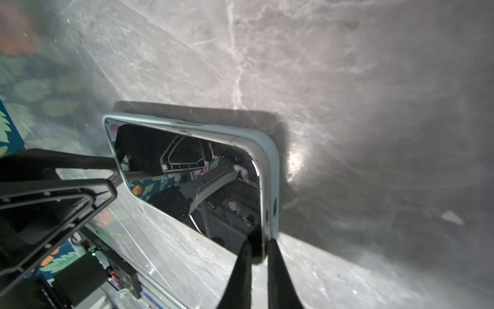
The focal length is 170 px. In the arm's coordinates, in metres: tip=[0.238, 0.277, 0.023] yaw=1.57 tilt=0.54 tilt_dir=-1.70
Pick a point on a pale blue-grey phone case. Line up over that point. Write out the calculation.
Pale blue-grey phone case: at (273, 171)
Where the gripper would land: (269, 226)
Gap right in the image ≈ 0.005 m
Gap up in the image ≈ 0.042 m
Image right, in the arm's axes = (cos(yaw), sin(yaw)) = (cos(1.57), sin(1.57)) = (0.001, 1.000)
Image up, in the arm's axes = (-sin(yaw), cos(yaw)) = (-1.000, 0.001)
Move = gap right × image right + gap up × image up = 0.005 × (0.001, 1.000) + 0.042 × (-1.000, 0.001) = (-0.042, 0.005) m
New position = tip + move = (0.238, 0.277) + (-0.042, 0.005) = (0.196, 0.282) m
Length of the move = √((-0.042)² + 0.005²) = 0.042 m
Lined up before the move (within 0.02 m)? 0.042 ≥ 0.02, so no
